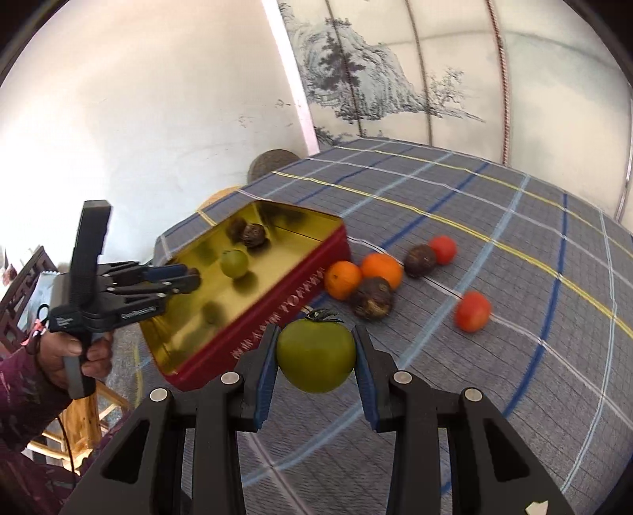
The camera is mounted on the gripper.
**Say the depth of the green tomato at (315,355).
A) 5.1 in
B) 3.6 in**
B

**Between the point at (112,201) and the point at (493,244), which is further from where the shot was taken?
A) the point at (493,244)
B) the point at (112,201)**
B

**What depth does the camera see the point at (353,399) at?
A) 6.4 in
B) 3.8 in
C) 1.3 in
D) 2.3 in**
A

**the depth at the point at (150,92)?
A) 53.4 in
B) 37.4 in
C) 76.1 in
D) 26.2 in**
B

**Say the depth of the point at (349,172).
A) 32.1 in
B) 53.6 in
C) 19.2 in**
C

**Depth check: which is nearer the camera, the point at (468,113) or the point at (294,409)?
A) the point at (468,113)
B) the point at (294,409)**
B

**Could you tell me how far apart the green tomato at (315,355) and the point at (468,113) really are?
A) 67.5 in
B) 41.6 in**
B

